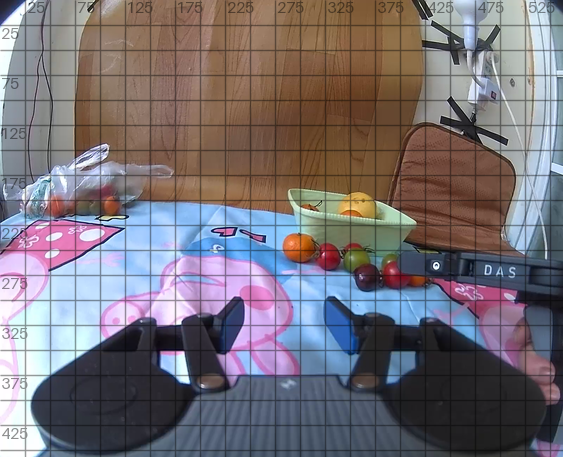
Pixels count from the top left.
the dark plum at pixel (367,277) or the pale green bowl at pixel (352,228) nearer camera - the dark plum
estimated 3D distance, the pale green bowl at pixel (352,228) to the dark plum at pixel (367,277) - 8 cm
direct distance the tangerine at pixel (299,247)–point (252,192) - 26 cm
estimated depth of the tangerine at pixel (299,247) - 29 cm
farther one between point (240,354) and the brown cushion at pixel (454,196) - the brown cushion at pixel (454,196)
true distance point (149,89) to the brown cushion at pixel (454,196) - 70 cm
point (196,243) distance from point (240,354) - 18 cm
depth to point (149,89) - 41 cm
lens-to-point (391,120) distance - 45 cm
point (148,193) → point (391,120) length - 50 cm
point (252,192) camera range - 51 cm
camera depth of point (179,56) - 39 cm
